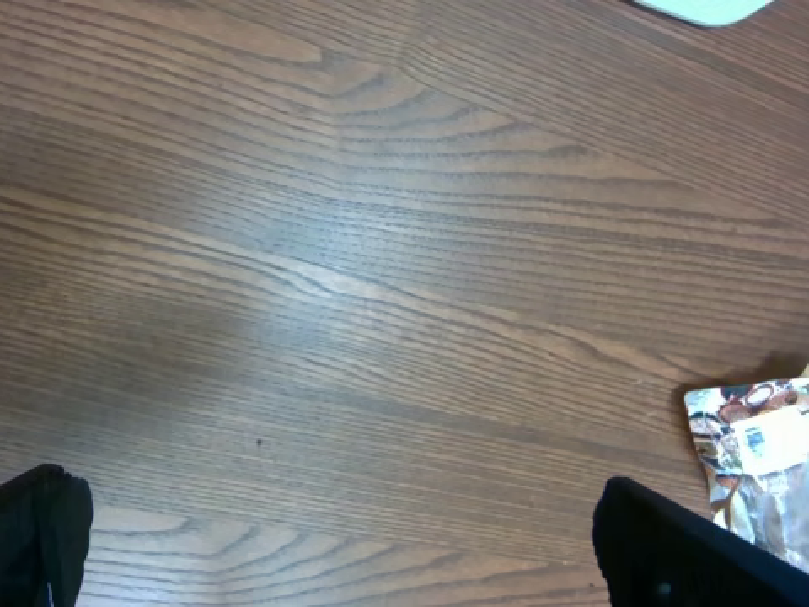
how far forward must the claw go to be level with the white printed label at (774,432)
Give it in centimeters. 23.0 centimeters
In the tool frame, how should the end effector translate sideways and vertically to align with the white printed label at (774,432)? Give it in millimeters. right 304 millimeters / down 173 millimeters
